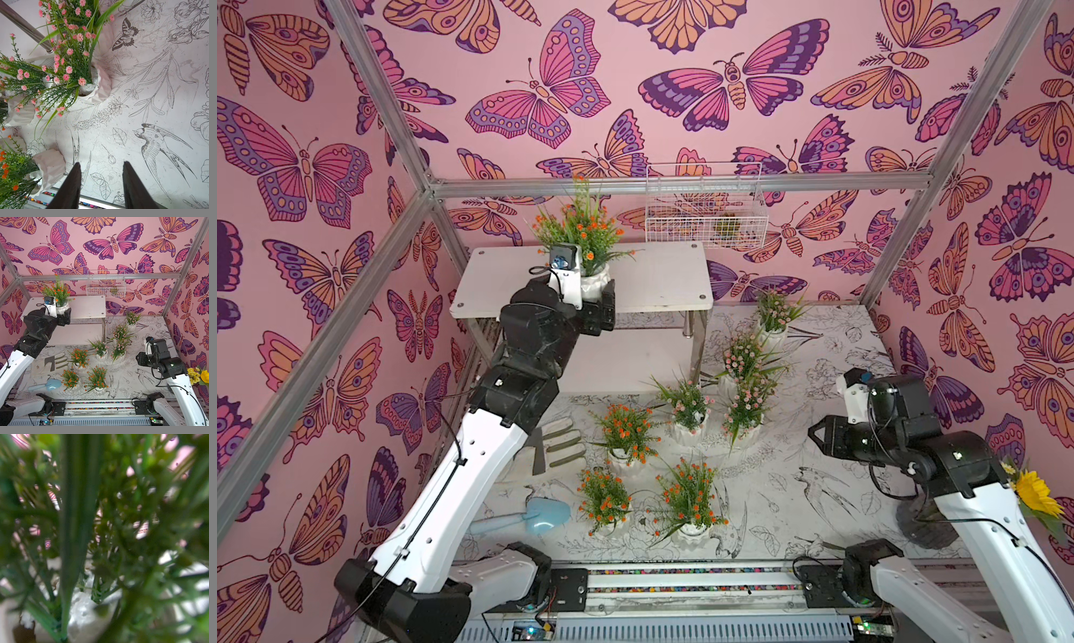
hey which is further back, the point at column 33, row 528 or the point at column 110, row 628 Answer: The point at column 110, row 628.
In this picture, how far from the camera is the point at column 64, row 624? Round it. Write numbers in words. Answer: Three inches.
depth of the point at column 202, row 601
Round it. Write numbers in words. Answer: Two inches.
